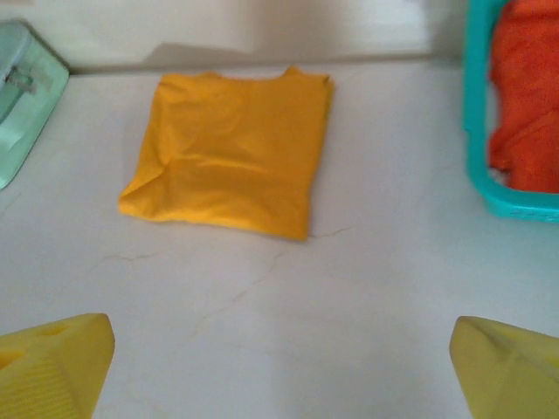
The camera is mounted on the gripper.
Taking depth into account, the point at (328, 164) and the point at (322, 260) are 11 cm apart.
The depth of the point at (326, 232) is 37 cm.
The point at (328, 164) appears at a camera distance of 40 cm.
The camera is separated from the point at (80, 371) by 8 cm.
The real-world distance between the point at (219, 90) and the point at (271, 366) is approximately 34 cm.
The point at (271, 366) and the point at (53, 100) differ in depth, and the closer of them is the point at (271, 366).
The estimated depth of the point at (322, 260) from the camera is 36 cm.
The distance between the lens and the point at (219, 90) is 45 cm.
